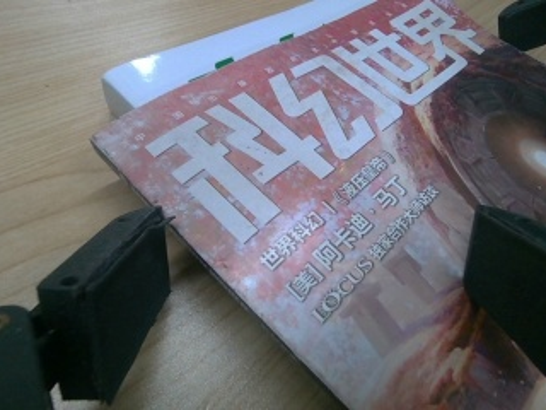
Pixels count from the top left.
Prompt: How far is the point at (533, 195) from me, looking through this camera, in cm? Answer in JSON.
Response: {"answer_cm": 11.8}

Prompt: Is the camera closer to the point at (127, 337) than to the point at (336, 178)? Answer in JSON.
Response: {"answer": true}

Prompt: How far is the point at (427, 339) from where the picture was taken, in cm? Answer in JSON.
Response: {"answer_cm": 8.4}

